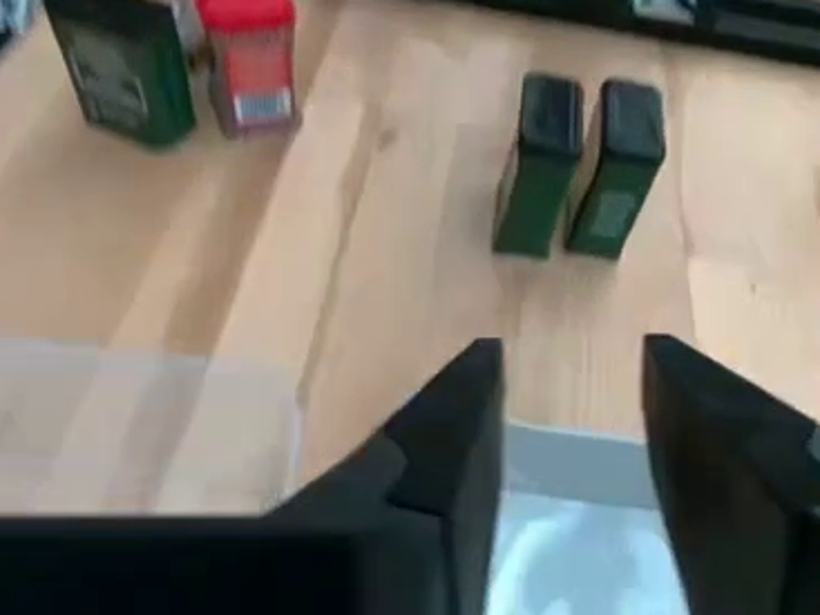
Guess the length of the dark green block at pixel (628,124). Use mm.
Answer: 92 mm.
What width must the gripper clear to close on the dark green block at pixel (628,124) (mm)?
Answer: 32 mm.
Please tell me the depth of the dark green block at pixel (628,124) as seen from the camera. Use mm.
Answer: 351 mm.
